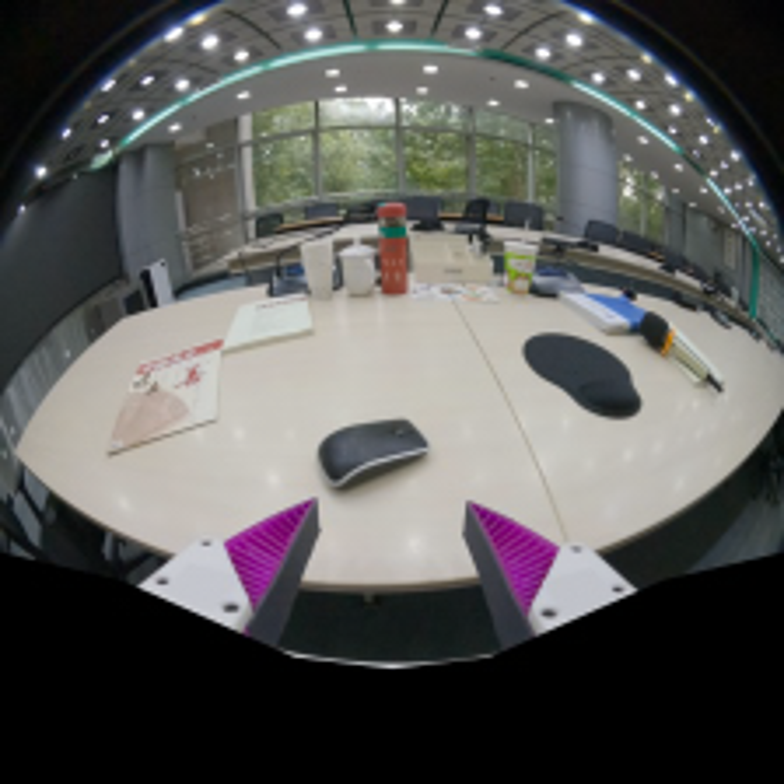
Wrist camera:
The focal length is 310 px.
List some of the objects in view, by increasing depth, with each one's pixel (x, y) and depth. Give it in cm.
black computer mouse: [355, 453], 27.8 cm
black mouse pad: [596, 379], 39.5 cm
magazine: [176, 393], 40.7 cm
white notebook: [257, 323], 59.0 cm
red bottle: [390, 215], 59.9 cm
green and white cup: [519, 260], 63.8 cm
white paper cup: [316, 257], 64.3 cm
white mug: [358, 260], 64.8 cm
black office chair: [358, 211], 260.4 cm
black office chair: [596, 232], 271.9 cm
black office chair: [523, 215], 274.6 cm
black office chair: [264, 225], 394.3 cm

